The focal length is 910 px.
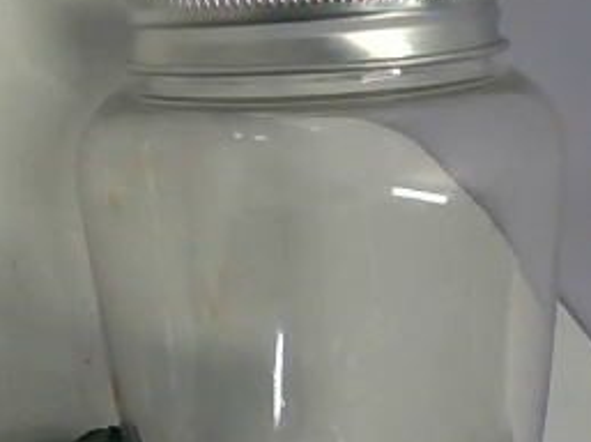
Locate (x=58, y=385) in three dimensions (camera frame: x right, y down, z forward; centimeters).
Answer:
(-3.6, 2.5, 13.8)

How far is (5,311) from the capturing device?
0.13 metres

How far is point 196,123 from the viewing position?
0.356 feet

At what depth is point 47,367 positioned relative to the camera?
0.444 feet

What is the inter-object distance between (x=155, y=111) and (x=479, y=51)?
0.04 meters

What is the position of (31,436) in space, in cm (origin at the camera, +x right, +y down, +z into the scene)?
(-3.9, 3.2, 13.3)

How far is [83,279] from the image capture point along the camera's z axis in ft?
0.46

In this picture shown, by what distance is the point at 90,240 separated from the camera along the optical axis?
128 mm

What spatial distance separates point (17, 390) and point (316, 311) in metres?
0.05

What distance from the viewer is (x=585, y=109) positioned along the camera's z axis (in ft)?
0.75

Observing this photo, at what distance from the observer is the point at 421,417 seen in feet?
0.41

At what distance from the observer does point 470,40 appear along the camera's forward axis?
111 millimetres

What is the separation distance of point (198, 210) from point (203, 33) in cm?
2.0

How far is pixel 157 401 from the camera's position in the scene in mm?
128

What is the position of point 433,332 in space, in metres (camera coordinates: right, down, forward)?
(0.019, 0.015, 0.120)
